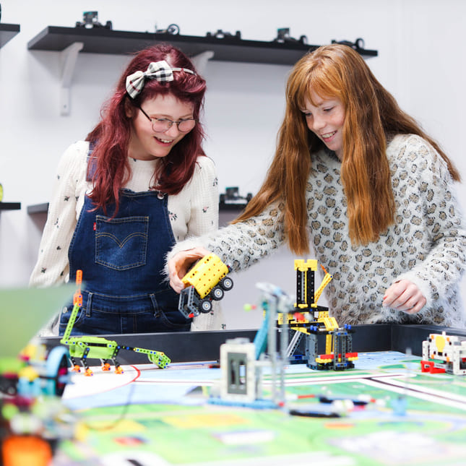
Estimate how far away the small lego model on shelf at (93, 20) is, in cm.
222.1
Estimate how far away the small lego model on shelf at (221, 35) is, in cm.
240.2
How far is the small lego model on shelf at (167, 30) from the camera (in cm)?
233.2
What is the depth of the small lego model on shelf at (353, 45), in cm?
255.8
